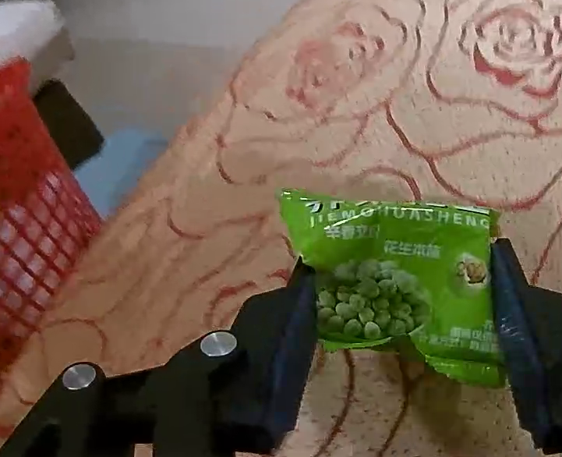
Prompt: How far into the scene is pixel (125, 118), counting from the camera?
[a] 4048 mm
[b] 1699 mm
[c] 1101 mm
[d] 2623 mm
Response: c

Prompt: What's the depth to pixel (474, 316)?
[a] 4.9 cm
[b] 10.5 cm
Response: b

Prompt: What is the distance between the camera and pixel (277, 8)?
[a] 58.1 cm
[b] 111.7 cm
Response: b

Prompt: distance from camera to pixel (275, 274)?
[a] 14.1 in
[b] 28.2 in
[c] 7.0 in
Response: c

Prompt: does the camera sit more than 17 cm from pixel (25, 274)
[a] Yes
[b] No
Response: a

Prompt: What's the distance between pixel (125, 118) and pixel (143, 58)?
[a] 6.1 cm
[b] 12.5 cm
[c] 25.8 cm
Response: c

